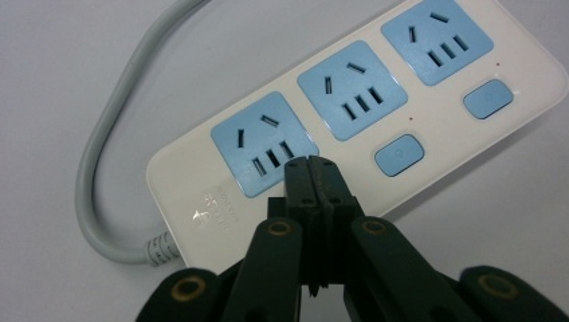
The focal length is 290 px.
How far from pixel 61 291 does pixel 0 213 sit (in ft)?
0.183

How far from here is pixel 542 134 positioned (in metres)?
0.139

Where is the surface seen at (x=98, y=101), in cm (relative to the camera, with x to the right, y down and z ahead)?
(-10.5, -3.4, 16.4)

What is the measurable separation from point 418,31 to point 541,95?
2.11 inches

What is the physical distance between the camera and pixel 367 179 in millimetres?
111

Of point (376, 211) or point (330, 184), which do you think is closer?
point (330, 184)

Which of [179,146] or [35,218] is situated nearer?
[179,146]

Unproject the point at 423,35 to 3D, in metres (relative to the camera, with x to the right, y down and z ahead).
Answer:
(0.058, -0.053, 0.122)

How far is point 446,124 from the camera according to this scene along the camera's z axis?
11.3 centimetres

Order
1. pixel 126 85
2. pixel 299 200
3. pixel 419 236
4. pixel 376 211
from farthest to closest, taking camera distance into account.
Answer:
1. pixel 126 85
2. pixel 419 236
3. pixel 376 211
4. pixel 299 200

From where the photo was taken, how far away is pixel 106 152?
0.156 m

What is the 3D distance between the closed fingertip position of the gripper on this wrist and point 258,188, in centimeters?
2.0

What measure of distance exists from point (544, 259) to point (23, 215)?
0.252m

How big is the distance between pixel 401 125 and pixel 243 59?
0.094m

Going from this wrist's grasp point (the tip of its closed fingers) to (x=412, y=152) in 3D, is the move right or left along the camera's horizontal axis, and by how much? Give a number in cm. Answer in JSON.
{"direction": "right", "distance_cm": 4.0}

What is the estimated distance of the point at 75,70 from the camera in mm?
170

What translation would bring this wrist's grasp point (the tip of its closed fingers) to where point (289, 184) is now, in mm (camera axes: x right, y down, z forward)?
(-8, -1, -29)

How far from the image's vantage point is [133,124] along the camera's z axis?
0.520ft

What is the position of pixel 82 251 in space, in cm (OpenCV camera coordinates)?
(-10.1, 4.5, 14.5)

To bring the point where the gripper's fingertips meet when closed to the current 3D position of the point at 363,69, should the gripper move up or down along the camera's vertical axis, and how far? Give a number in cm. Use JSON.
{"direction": "up", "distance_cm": 4.6}

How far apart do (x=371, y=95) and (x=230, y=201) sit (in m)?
0.071

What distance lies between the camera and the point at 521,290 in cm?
5.3

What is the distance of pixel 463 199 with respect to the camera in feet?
0.442

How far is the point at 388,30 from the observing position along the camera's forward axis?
0.124 meters

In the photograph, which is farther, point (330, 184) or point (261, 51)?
point (261, 51)

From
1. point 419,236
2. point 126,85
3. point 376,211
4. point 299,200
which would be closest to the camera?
point 299,200

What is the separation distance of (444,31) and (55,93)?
20.6 cm
